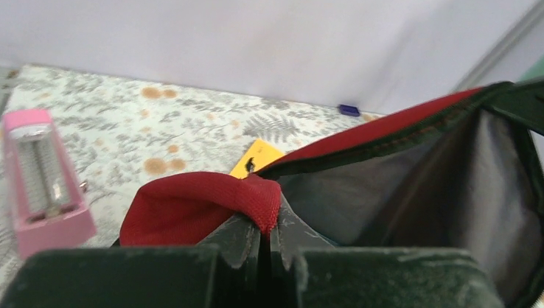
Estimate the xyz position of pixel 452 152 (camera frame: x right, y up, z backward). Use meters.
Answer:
(0.155, 0.001, -0.269)

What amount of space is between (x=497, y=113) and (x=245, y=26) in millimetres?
534

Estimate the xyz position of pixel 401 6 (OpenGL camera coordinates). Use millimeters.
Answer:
(294, 336, -713)

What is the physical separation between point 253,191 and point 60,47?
679mm

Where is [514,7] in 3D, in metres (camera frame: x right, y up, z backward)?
(0.611, 0.370, -0.787)

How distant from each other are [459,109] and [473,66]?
0.835m

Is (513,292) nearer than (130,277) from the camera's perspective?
No

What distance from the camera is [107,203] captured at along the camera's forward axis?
0.498 meters

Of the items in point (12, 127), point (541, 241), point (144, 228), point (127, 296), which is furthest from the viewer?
point (12, 127)

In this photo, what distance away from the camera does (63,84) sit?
2.029 feet

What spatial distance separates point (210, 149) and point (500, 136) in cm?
49.9

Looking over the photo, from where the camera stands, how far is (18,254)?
16.12 inches

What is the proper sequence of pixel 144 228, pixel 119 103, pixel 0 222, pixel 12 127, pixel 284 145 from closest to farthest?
pixel 144 228
pixel 12 127
pixel 0 222
pixel 119 103
pixel 284 145

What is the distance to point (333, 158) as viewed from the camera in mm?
230

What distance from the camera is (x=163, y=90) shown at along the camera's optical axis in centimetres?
71.2

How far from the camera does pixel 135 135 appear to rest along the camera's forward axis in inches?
23.67

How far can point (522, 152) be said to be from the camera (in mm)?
260

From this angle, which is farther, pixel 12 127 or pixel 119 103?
pixel 119 103

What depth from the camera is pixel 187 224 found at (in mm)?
150

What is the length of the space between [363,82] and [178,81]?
494mm

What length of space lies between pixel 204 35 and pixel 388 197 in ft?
1.760

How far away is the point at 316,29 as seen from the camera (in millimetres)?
714
